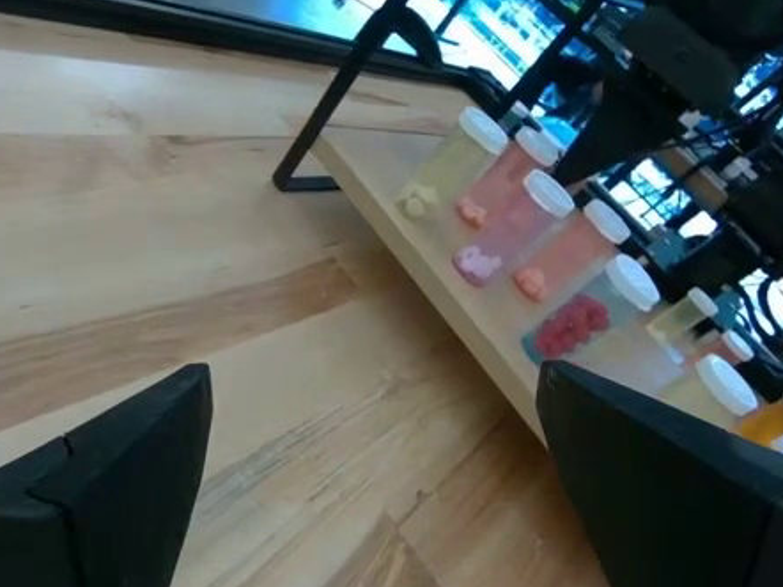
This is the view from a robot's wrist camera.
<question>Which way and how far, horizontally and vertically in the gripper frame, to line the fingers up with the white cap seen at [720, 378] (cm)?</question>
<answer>Right 15.8 cm / down 6.2 cm.</answer>
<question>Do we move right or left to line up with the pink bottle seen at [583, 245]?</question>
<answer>Right.</answer>
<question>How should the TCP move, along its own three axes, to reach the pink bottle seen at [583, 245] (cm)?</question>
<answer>Right 12.6 cm / down 2.6 cm / forward 19.5 cm.</answer>
